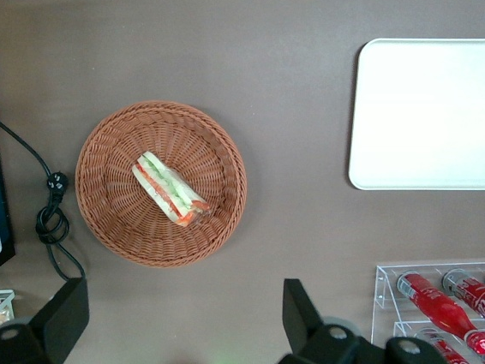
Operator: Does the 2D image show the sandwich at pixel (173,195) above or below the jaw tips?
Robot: above
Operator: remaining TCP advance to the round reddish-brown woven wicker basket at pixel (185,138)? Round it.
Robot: 44 centimeters
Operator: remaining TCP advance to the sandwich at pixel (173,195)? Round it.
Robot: 35 centimeters
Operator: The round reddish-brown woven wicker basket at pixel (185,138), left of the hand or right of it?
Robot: left
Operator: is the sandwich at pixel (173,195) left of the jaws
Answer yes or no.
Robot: yes
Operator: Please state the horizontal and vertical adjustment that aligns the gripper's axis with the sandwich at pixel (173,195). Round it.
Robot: 5 centimeters to the left and 4 centimeters down
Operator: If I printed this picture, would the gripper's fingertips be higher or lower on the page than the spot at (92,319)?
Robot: higher
